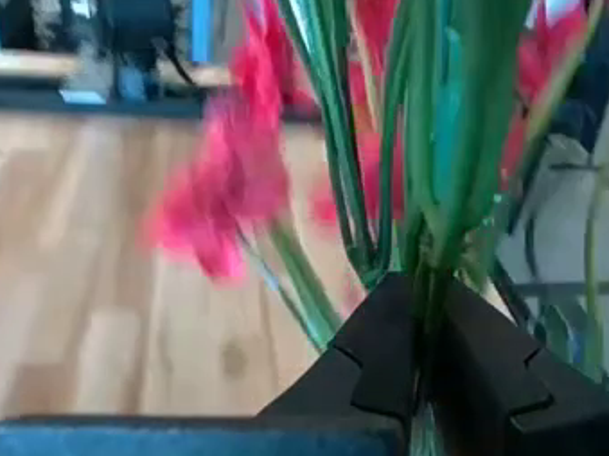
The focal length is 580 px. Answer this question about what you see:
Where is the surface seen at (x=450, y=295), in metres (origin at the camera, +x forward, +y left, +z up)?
(0.090, -0.023, -0.011)

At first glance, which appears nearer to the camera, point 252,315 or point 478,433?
point 478,433

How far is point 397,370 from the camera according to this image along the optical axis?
68 millimetres

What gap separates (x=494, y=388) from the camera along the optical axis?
0.06 m

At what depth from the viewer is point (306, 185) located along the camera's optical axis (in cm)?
67.6

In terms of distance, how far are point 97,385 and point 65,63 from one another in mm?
578

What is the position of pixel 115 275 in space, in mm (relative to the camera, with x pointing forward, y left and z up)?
(529, 162, -41)

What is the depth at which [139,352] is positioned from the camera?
46.3 centimetres

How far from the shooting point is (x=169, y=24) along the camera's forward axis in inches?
28.28

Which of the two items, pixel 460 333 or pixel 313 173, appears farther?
pixel 313 173

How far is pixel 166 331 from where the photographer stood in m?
0.48

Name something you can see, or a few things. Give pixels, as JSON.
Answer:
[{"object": "red blossoms", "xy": [221, 189]}]

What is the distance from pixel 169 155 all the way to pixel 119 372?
0.32 metres

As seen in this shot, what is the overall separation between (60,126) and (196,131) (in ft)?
0.52

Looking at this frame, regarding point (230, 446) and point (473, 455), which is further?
point (473, 455)

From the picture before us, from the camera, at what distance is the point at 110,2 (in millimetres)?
678

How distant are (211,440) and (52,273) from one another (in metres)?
0.53

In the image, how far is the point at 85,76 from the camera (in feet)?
2.60
